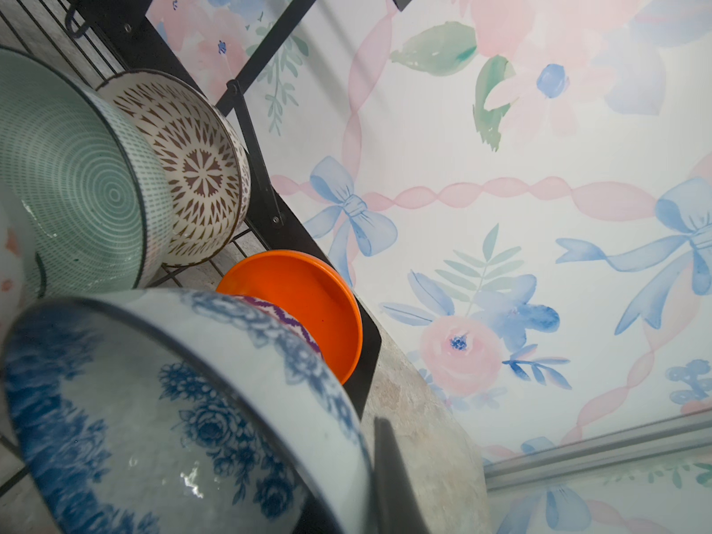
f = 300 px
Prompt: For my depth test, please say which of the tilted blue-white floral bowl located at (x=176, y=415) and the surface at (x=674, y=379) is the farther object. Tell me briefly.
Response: The surface at (x=674, y=379) is further away.

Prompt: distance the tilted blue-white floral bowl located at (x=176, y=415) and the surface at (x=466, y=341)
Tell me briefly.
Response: It's about 16.2 in.

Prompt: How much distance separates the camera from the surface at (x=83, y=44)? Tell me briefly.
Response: 10.9 in or so.

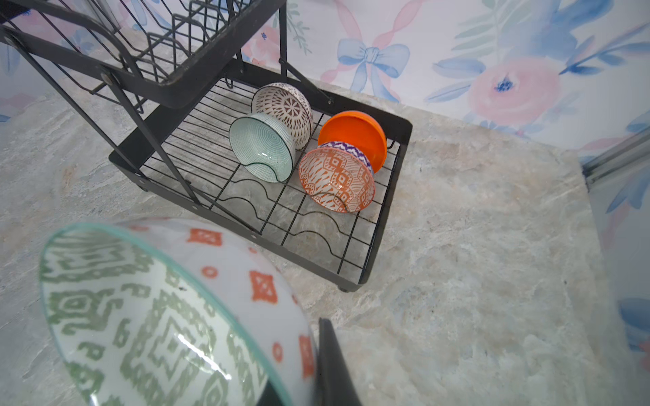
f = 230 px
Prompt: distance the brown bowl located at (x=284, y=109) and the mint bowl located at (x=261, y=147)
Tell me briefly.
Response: It's about 2.9 in.

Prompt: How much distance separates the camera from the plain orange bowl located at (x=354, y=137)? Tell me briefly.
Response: 14.6 in or so.

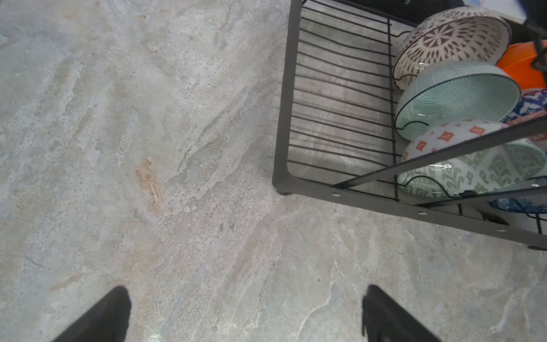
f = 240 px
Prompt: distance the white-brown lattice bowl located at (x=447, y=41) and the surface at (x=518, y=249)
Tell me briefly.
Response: It's about 11.1 in.

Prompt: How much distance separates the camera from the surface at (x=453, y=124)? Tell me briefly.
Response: 10.4 in or so.

